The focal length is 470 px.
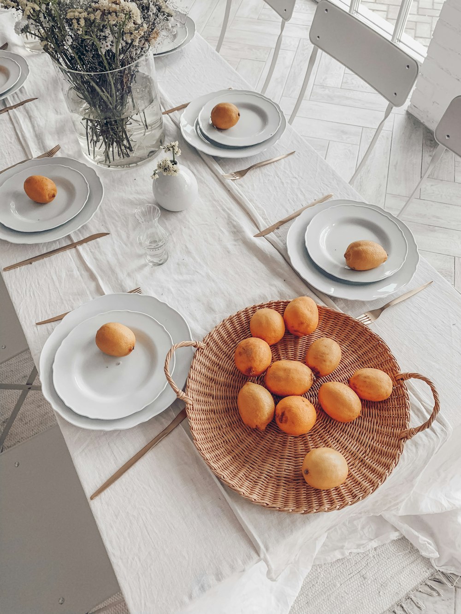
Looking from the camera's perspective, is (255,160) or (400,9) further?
(400,9)

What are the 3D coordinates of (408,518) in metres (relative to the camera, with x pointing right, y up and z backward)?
(0.47, -0.56, -1.23)

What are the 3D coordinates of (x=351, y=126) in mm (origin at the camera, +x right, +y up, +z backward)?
(618, 917, -2379)

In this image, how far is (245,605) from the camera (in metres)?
0.90

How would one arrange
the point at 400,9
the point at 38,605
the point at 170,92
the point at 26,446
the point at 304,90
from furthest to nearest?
the point at 400,9, the point at 304,90, the point at 170,92, the point at 26,446, the point at 38,605

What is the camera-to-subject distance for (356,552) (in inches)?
49.7

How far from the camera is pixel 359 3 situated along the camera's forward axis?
9.87ft

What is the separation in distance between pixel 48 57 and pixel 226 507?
1353mm

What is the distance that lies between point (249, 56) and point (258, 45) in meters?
0.15

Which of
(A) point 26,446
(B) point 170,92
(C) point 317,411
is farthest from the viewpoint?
(B) point 170,92

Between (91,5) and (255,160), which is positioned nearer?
(91,5)

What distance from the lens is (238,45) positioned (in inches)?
112

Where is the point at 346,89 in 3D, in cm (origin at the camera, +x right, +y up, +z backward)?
(64, 121, -259)

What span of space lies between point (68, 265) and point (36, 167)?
0.29 metres

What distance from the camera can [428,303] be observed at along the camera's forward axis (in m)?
0.84

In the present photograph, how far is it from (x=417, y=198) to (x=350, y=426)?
1.65 m

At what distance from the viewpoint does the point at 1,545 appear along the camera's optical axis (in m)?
0.91

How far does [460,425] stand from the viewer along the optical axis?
727 millimetres

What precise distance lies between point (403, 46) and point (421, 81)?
637 millimetres

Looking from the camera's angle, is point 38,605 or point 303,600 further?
point 303,600

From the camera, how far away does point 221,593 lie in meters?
0.68

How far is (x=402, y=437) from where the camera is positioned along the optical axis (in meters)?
0.64

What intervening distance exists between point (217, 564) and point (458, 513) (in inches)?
32.7
